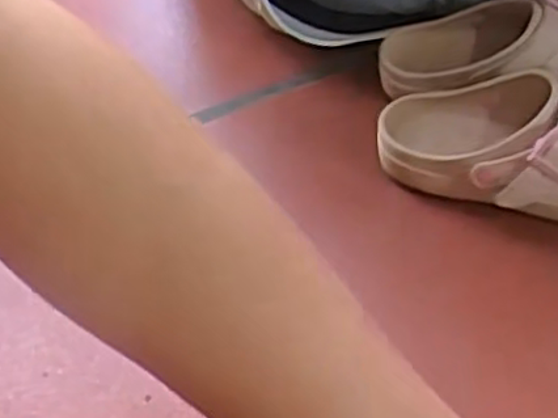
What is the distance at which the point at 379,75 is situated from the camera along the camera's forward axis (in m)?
0.75

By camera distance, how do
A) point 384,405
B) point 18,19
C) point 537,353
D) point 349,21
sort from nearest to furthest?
1. point 18,19
2. point 384,405
3. point 537,353
4. point 349,21

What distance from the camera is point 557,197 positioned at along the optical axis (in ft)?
2.07

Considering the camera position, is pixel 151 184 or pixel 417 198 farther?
pixel 417 198

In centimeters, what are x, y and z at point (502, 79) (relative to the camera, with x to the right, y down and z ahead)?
(18.3, -10.6, 68.0)

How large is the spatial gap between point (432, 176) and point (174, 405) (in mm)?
262

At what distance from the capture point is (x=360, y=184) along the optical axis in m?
0.71

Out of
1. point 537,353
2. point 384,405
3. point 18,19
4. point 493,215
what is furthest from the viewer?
point 493,215

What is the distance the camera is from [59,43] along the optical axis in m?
0.22

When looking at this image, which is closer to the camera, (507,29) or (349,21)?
(507,29)

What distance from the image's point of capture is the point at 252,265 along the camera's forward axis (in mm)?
227

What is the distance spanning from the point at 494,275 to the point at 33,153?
48.4 cm

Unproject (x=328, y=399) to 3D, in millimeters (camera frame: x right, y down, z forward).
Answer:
(13, 52, 231)

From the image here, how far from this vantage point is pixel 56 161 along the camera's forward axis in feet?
0.71

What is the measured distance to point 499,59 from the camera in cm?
68.7

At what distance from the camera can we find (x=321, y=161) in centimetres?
72.5

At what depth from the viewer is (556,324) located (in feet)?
1.98

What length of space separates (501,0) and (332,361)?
0.59 meters

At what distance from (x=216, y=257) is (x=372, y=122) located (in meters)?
0.51

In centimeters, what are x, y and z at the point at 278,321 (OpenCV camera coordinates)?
(0.0, 3.0, 22.9)

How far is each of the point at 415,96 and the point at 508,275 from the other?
0.17 meters

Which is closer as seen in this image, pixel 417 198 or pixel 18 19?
pixel 18 19

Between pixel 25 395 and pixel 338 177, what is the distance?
30.0 cm
